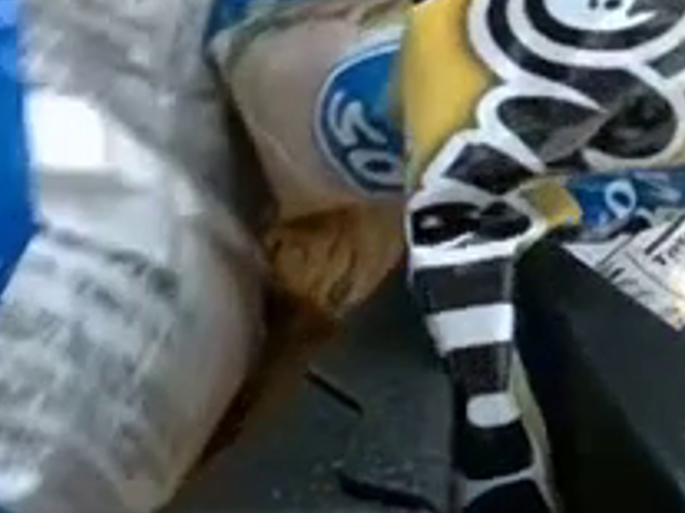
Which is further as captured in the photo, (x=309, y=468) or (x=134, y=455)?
(x=134, y=455)

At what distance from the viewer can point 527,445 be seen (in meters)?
0.085

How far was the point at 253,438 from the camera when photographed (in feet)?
0.230

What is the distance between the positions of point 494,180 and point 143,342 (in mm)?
36

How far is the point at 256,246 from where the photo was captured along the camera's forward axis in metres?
0.119

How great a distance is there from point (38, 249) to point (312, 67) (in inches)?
1.26

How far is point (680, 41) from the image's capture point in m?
0.082

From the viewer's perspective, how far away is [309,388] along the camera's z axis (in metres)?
0.076

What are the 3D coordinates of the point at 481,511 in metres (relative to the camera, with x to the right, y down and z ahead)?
(0.011, 0.019, 0.084)

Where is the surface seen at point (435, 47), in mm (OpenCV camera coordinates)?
(8, -18, 89)

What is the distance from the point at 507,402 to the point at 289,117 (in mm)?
41

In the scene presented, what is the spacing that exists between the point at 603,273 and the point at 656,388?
0.030m

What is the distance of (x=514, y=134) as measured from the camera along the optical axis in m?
0.086

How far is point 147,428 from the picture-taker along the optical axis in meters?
0.102

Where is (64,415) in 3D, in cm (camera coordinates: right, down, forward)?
(-2.3, 1.3, 9.6)

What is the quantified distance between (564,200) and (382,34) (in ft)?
0.087

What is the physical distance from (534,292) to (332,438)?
0.102 ft

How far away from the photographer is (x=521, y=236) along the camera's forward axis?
8.8 centimetres

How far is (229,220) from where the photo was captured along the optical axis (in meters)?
0.114
